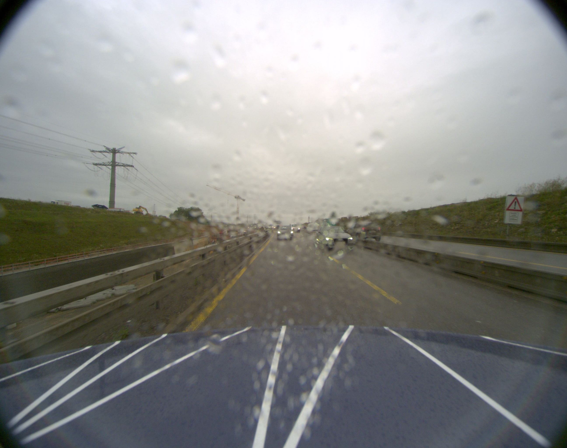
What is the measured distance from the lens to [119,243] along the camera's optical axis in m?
52.9

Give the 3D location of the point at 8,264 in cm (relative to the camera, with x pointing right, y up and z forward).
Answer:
(-4303, -593, 3098)

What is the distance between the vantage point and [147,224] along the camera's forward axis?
74297 mm

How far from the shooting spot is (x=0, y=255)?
31571 millimetres

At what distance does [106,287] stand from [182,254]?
84.3 metres

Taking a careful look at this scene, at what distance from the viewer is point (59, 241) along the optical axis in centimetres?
4106

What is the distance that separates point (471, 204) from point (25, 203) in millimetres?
88473

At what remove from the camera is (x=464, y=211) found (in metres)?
25.8

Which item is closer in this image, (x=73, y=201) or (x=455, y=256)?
(x=455, y=256)

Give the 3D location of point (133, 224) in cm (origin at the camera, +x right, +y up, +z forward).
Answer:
(-5153, 70, 6798)

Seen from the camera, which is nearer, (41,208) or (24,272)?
(24,272)

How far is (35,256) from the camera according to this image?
114 feet

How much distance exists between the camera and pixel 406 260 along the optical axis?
8159mm

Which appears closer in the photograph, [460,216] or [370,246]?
[370,246]

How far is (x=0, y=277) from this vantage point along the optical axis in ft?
92.0

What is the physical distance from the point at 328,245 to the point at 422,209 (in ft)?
106

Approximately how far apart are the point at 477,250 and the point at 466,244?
3065mm

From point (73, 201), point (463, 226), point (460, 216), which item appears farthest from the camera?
point (73, 201)

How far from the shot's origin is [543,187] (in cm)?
1969

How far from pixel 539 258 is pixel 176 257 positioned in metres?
80.6

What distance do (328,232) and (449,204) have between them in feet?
92.2

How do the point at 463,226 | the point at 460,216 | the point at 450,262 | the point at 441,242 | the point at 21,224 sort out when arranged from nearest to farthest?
the point at 450,262 < the point at 441,242 < the point at 463,226 < the point at 460,216 < the point at 21,224

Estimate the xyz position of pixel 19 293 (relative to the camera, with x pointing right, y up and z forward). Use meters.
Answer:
(-39.55, -9.92, 29.66)
